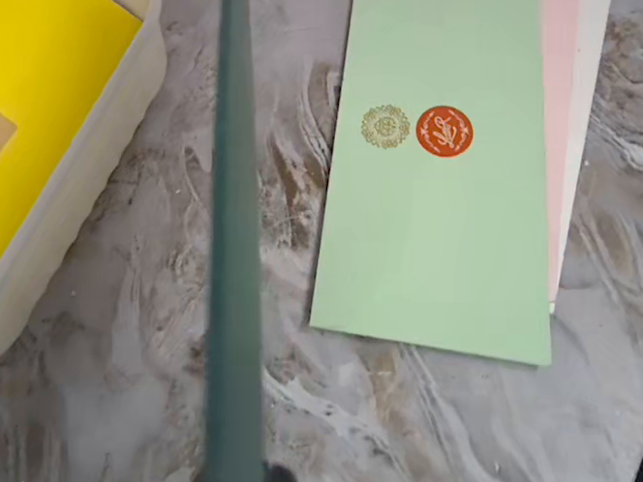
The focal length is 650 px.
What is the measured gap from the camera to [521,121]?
1.226 ft

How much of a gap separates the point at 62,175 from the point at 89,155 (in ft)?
0.08

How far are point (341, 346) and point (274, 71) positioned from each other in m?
0.16

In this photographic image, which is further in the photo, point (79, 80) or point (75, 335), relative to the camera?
point (79, 80)

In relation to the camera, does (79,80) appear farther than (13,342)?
Yes

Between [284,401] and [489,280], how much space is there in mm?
114

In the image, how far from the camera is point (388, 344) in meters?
0.34

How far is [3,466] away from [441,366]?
21.4cm

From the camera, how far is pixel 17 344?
13.20 inches

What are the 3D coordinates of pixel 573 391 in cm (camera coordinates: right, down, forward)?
(11.2, 6.1, 32.7)

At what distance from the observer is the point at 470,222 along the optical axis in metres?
0.35

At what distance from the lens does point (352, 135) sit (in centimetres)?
37.0

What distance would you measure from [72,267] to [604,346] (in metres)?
0.27

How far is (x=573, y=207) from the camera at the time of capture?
0.36m

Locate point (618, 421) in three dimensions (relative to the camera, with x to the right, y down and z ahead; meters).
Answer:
(0.129, 0.072, 0.323)

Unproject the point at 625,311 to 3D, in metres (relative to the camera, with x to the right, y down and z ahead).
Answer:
(0.142, 0.028, 0.340)

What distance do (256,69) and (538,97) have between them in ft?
0.54

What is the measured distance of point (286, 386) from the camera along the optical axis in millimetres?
329

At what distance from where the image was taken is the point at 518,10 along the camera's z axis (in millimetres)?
397

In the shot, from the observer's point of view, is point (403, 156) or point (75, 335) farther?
point (403, 156)

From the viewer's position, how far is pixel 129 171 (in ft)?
1.21
